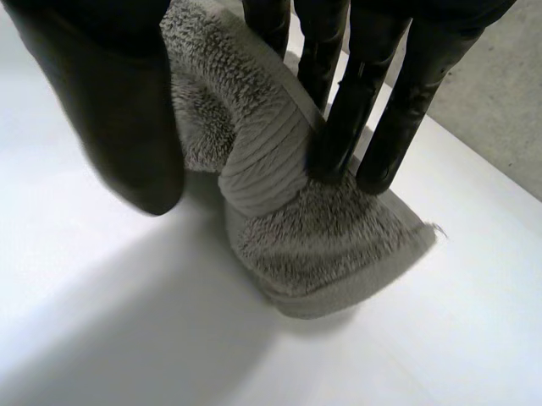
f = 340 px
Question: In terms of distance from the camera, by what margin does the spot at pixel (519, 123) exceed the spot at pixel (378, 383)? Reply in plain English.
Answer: 36.2cm, approximately.

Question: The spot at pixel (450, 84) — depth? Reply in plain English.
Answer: Its depth is about 60.2cm.

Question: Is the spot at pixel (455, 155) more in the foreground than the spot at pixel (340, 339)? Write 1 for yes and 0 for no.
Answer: 0

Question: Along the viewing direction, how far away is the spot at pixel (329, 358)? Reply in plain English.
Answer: I'd say 20.1cm.

